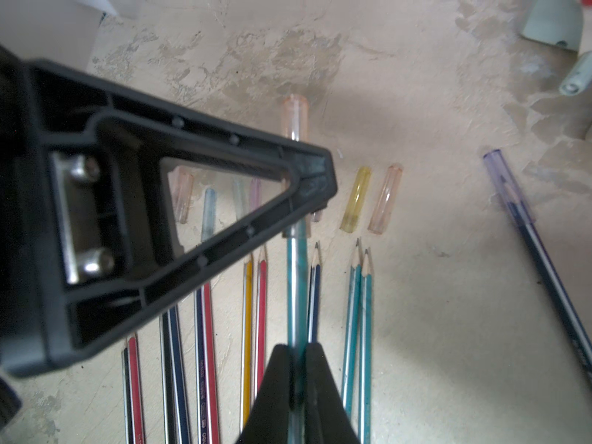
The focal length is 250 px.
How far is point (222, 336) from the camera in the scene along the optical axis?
206 mm

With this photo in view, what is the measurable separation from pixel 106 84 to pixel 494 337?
20.9 cm

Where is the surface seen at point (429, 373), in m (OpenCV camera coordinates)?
(0.082, 0.086, 0.153)

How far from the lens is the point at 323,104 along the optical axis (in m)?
0.223

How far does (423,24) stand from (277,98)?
5.36 inches

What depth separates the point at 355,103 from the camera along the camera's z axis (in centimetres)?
21.2

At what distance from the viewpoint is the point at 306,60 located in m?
0.241

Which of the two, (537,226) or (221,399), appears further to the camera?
(221,399)

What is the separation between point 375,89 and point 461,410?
21.7cm

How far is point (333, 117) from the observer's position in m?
0.216

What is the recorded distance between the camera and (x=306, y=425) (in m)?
0.066

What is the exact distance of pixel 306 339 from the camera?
10.0 centimetres

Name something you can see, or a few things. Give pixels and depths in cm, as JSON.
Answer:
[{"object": "teal pencil", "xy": [294, 292], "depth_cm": 10.4}]

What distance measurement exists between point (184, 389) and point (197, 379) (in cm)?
2.0

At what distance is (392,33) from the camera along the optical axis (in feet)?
0.703

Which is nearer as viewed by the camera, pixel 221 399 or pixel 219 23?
pixel 221 399

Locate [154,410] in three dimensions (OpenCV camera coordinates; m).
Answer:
(-0.120, 0.148, 0.212)
